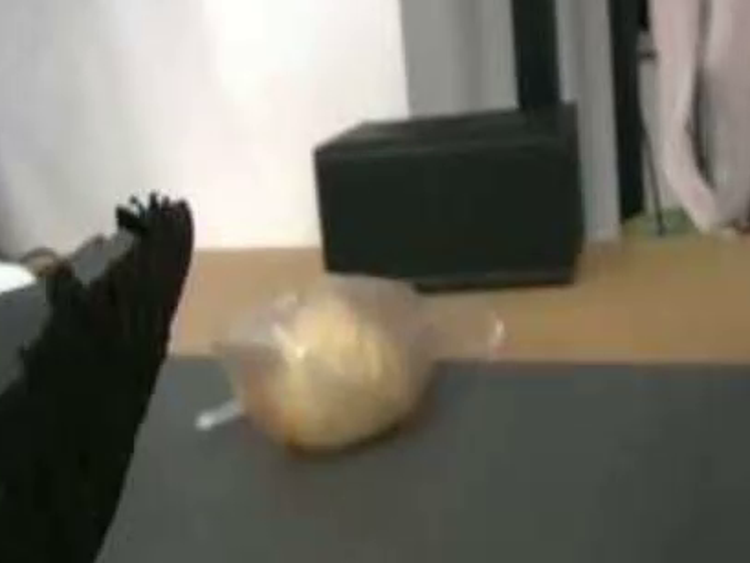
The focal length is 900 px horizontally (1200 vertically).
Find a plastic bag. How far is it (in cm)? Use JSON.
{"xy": [330, 364], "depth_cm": 45.5}
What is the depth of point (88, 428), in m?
0.094
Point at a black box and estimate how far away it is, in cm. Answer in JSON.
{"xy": [464, 198], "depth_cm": 68.7}
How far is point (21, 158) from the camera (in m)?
1.023
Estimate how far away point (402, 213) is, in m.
0.699
